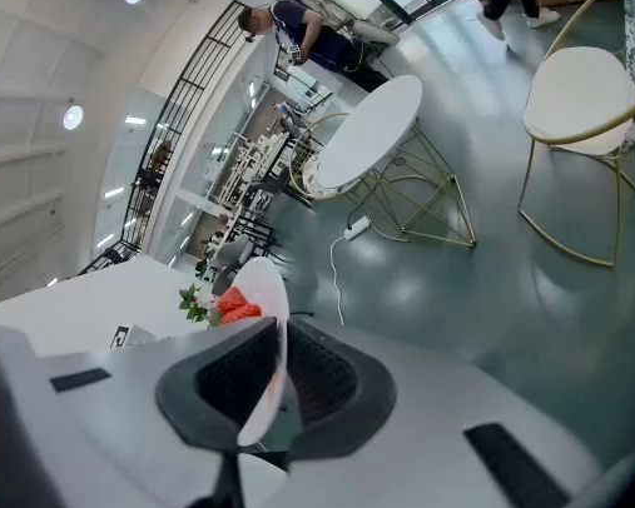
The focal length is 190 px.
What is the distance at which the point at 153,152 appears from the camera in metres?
3.285

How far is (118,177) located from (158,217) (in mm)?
1605

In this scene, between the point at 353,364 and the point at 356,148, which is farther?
the point at 356,148

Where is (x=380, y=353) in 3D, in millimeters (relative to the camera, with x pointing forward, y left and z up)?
(76, -27, -41)

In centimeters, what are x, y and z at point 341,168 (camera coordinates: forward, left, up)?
(59.0, -8.5, 28.1)

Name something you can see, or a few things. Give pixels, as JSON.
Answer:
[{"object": "plate", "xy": [267, 312]}]

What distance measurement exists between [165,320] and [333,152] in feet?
9.670

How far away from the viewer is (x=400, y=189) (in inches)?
48.68

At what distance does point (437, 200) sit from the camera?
3.185ft

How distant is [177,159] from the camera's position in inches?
136.68

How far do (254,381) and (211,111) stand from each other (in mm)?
5267

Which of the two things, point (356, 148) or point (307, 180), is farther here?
point (307, 180)

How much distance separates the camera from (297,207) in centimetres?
279.5

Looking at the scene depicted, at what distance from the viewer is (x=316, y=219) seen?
212.8cm

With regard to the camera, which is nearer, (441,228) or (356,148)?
(356,148)

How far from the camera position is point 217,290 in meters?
1.957

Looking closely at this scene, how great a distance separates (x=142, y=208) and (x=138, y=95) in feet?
10.091

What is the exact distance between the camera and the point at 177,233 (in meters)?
4.696
